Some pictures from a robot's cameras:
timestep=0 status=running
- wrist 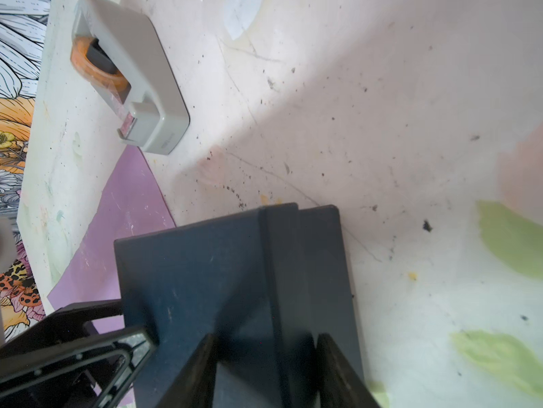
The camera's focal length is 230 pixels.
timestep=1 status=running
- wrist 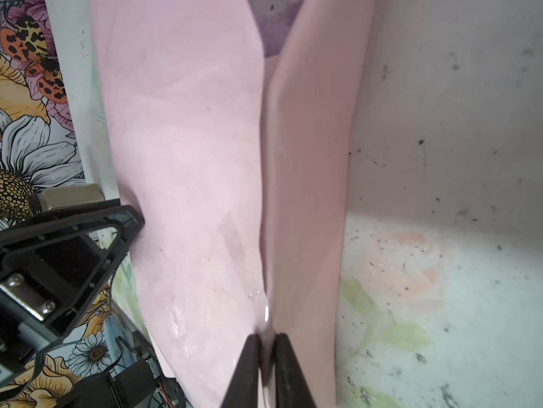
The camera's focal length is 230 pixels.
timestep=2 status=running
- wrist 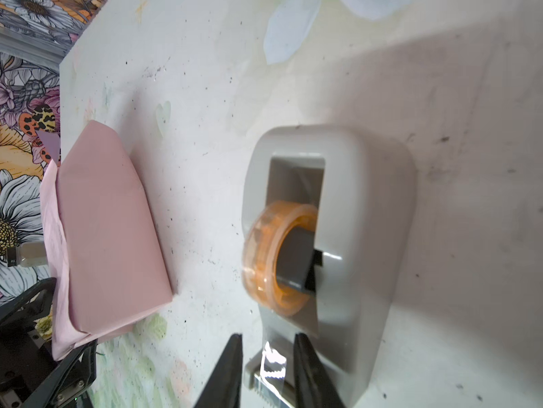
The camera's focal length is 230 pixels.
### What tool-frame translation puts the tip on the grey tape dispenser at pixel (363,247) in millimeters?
Right: 29 millimeters, up: 50 millimeters and back: 6 millimeters

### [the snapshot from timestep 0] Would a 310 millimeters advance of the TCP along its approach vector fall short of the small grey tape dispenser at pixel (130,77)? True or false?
False

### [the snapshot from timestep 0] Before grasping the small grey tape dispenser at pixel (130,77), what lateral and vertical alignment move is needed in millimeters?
Left: 106 millimeters and up: 98 millimeters

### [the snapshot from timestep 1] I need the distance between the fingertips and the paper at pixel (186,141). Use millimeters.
82 millimeters

